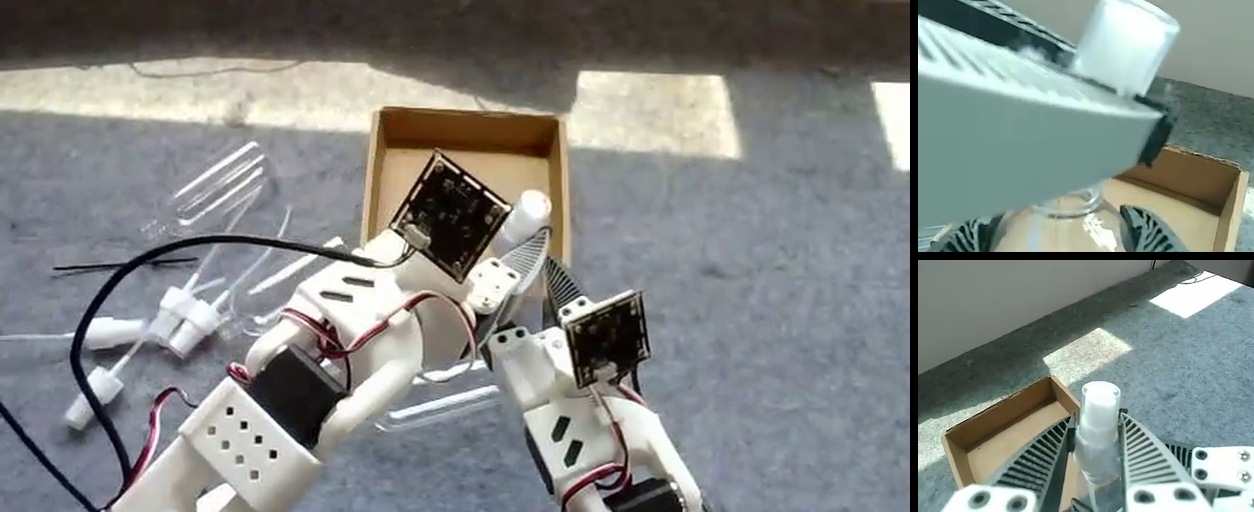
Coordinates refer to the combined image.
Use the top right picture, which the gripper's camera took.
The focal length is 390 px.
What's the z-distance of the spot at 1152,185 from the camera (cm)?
31.6 cm

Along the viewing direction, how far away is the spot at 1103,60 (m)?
0.083 m

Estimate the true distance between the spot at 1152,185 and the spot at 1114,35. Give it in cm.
24.9 cm

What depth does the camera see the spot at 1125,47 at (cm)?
8.1 cm

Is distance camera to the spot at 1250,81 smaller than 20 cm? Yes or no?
no

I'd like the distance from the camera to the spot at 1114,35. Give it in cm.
8.1 cm

